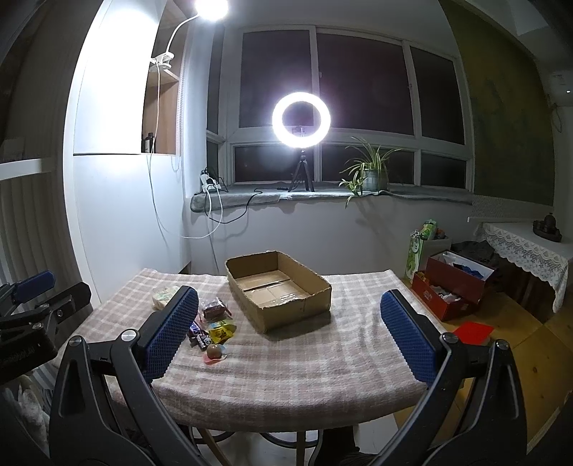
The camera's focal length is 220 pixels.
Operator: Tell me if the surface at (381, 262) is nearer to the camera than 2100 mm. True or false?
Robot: true
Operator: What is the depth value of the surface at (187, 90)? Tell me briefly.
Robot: 838 mm or so.
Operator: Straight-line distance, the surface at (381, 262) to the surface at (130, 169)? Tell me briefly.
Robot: Best guess: 1119 mm.
